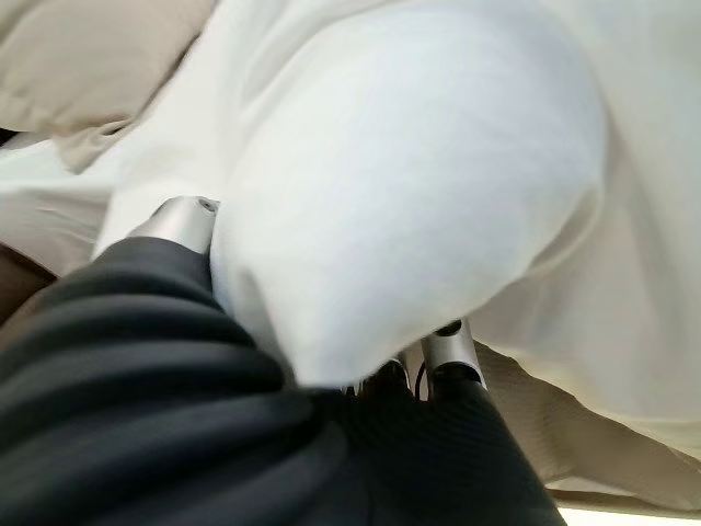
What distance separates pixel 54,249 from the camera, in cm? about 48.1 centimeters
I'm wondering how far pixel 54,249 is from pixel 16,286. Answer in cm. about 7.1 centimeters
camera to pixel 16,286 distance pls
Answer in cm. about 46.6 centimeters
